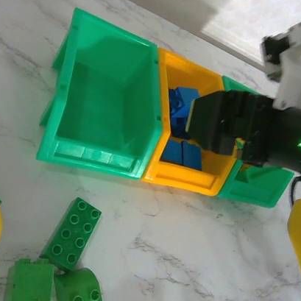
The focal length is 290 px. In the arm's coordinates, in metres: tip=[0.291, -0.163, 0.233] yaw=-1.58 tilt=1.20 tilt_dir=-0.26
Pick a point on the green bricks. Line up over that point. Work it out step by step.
Green bricks: pixel (70, 233)
Going straight down, the gripper lands at: (15, 272)
Error right in the image ≈ 0.044 m
Error up in the image ≈ 0.038 m
Image right, in the arm's axes = (cos(yaw), sin(yaw)) = (cos(-1.58), sin(-1.58)) = (-0.009, -1.000)
Image up, in the arm's axes = (-sin(yaw), cos(yaw)) = (1.000, -0.009)
Move = error right × image right + error up × image up = 0.044 × (-0.009, -1.000) + 0.038 × (1.000, -0.009) = (0.038, -0.044) m
New position = tip + move = (0.291, -0.163) + (0.038, -0.044) = (0.329, -0.207) m
Distance to move = √(0.038² + (-0.044)²) = 0.058 m
Lined up before the move (within 0.02 m)? 0.058 ≥ 0.02, so no
